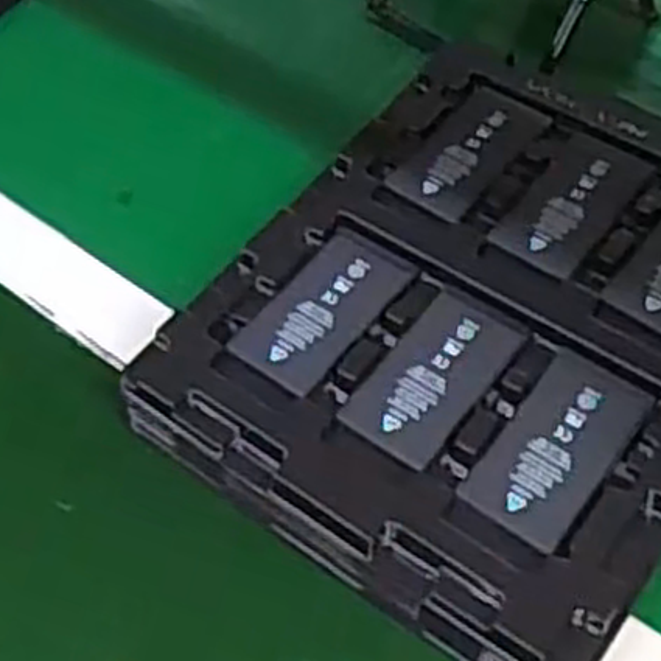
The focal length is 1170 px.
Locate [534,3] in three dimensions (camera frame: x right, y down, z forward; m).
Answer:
(0.128, -0.205, 0.727)

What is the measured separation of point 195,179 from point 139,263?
0.066 m

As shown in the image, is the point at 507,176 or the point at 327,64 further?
the point at 327,64

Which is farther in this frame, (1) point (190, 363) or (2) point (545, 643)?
(1) point (190, 363)

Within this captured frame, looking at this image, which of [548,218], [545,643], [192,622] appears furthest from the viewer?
[548,218]

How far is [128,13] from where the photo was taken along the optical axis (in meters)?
0.721

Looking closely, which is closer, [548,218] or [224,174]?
[548,218]

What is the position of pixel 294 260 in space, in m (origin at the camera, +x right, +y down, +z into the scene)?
(-0.017, -0.033, 0.544)

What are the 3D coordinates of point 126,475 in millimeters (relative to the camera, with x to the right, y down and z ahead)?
(-89, 63, 519)

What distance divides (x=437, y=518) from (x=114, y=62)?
1.214 ft

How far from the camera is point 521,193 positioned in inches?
22.29

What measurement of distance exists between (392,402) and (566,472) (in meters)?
0.075

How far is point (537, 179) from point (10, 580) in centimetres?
30.4

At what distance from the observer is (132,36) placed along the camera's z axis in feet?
2.325

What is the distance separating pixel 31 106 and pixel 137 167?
81mm

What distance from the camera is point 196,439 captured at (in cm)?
49.1

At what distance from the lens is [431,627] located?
45.8cm

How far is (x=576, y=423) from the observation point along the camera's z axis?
493mm

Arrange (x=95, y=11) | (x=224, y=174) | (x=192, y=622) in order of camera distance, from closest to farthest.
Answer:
(x=192, y=622), (x=224, y=174), (x=95, y=11)

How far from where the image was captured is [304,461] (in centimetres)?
47.8

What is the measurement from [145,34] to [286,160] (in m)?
0.152

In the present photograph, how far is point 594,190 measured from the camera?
1.864 feet

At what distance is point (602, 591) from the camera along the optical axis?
447 mm
